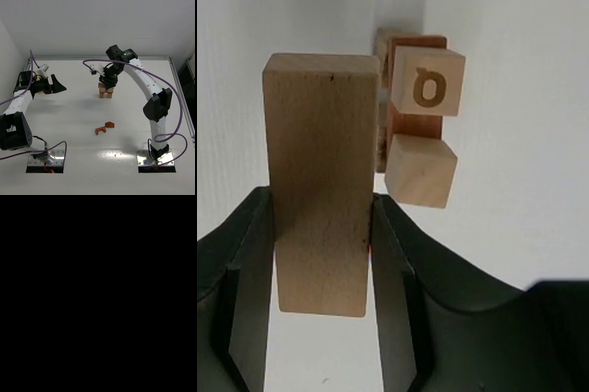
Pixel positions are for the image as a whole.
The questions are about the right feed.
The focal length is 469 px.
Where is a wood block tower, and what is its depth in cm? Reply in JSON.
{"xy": [416, 109], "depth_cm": 22.9}
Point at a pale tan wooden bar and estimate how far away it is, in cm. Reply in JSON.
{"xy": [321, 156], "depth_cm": 12.7}
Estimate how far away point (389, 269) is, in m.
0.099
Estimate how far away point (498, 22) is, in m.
0.317
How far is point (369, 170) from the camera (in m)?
0.129
